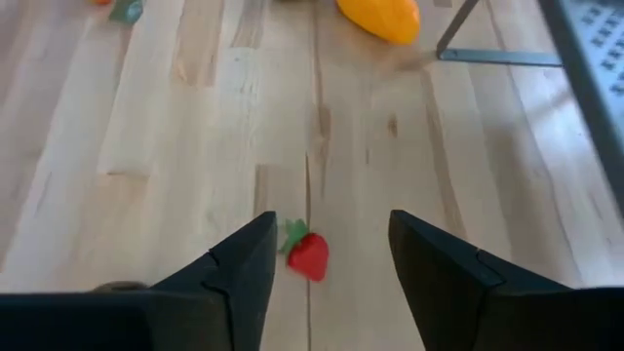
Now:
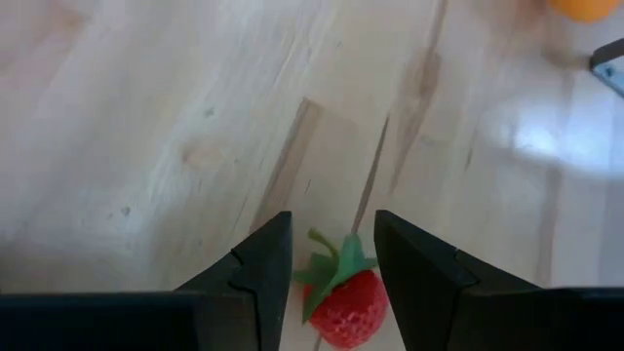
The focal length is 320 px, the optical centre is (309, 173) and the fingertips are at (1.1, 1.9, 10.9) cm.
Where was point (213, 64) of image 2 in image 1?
[207, 170]
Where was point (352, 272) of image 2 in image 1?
[301, 236]
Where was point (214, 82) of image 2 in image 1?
[211, 176]
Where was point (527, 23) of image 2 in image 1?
[381, 57]
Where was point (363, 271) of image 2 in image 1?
[307, 234]
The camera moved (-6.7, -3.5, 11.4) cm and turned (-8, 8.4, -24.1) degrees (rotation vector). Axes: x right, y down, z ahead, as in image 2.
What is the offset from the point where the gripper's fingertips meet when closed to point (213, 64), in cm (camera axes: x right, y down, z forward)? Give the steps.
Match in image 1: (207, 170)
Lens distortion: small
Without the rotation = (207, 170) rotated by (8, -8.4, 24.1) degrees = (172, 69)
Disparity in x = 172 - 213 = -41 px
Pixels from centre = 172 - 309 = -137 px
Depth = (focal length * move right - pixels from centre * move ahead) / disparity = (320 * (-6.7) - (-137) * 11.4) / (-41) = (-2144 - (-1561.8)) / (-41) = -582.2 / (-41) = 14.2 cm
Right of the camera = (x - centre x) * depth / focal length = (213 - 309) * 14.2 / 320 = -4.3 cm
Down from the camera = (y - centre y) * depth / focal length = (64 - 173) * 14.2 / 320 = -4.8 cm
Offset = (right, down, depth) - fingertips = (-4.3, -4.8, 14.2) - (1.1, 1.9, 10.9) = (-5.4, -6.7, 3.3) cm
Between the fingers? no
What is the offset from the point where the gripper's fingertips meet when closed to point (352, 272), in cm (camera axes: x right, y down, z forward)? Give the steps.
Match in image 1: (301, 236)
Lens distortion: small
Without the rotation = (301, 236) rotated by (8, -8.4, 24.1) degrees = (239, 174)
Disparity in x = 239 - 352 = -113 px
Pixels from centre = 239 - 309 = -70 px
Depth = (focal length * move right - pixels from centre * move ahead) / disparity = (320 * (-6.7) - (-70) * 11.4) / (-113) = (-2144 - (-798)) / (-113) = -1346 / (-113) = 11.9 cm
Right of the camera = (x - centre x) * depth / focal length = (352 - 309) * 11.9 / 320 = 1.6 cm
Down from the camera = (y - centre y) * depth / focal length = (272 - 173) * 11.9 / 320 = 3.7 cm
Offset = (right, down, depth) - fingertips = (1.6, 3.7, 11.9) - (1.1, 1.9, 10.9) = (0.5, 1.8, 1.0) cm
Between the fingers? no
